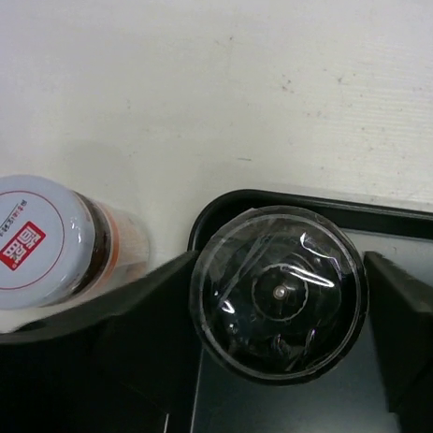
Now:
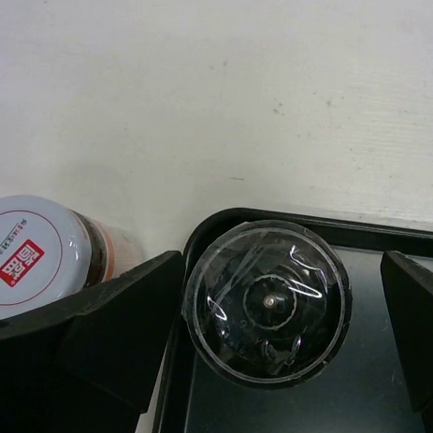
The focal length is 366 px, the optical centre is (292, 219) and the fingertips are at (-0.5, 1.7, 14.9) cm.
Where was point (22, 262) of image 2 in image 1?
[23, 245]
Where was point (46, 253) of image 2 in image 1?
[47, 236]
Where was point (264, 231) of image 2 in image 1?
[272, 218]
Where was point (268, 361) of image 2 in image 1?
[281, 357]
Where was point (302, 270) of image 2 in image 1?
[314, 259]
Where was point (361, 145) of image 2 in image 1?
[373, 124]
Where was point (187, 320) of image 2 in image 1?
[193, 315]
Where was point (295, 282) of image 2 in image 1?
[306, 273]
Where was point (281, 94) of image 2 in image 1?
[289, 71]
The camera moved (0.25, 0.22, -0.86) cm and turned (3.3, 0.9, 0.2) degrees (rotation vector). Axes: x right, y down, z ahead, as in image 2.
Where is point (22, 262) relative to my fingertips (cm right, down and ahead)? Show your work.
Match in image 1: (23, 245)
Lens distortion: too large to triangulate
Estimated depth ~ 16.8 cm
Right of the camera ~ -12.6 cm
Down from the camera ~ 2.0 cm
From the fingertips = (right, down, depth) - fingertips = (-12.6, 2.0, 16.8) - (-0.5, 1.7, 14.9) = (-12.1, 0.3, 1.9) cm
Between the fingers? no
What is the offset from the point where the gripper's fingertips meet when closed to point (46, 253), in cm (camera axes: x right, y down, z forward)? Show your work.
Match in image 1: (47, 236)
Lens distortion: small
Without the rotation = (47, 236) rotated by (-3.3, -0.9, -0.2) degrees = (38, 258)
Parallax in x = 38 - 46 = -8 px, too small to triangulate
Estimated depth ~ 17.0 cm
Right of the camera ~ -11.6 cm
Down from the camera ~ 1.6 cm
From the fingertips = (right, down, depth) - fingertips = (-11.6, 1.6, 17.0) - (-0.5, 1.7, 14.9) = (-11.1, -0.1, 2.1) cm
Between the fingers? no
